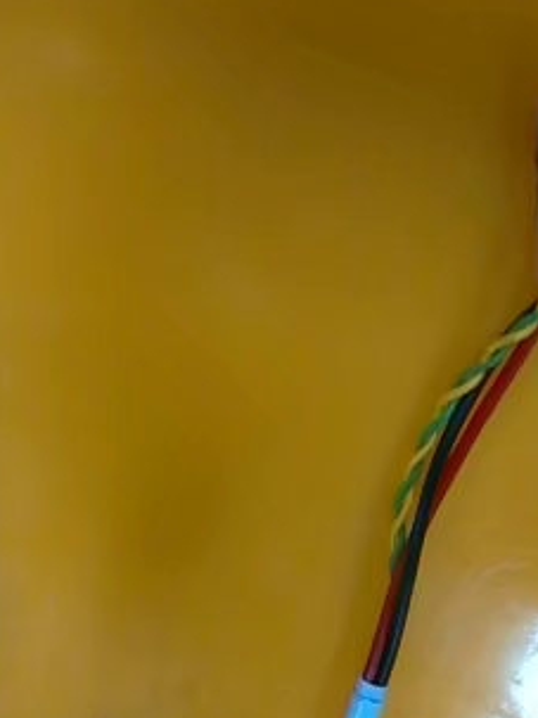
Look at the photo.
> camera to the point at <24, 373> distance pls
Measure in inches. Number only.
4.7
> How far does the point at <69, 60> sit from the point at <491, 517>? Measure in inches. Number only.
3.3
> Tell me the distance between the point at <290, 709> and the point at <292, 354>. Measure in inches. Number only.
2.2
